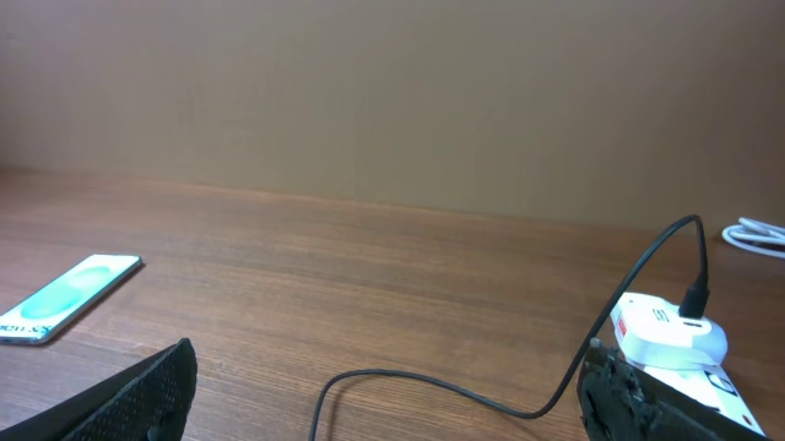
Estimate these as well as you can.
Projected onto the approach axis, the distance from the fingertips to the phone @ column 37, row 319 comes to 0.229 m.
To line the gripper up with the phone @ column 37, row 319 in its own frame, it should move 0.338 m to the left and 0.172 m down.
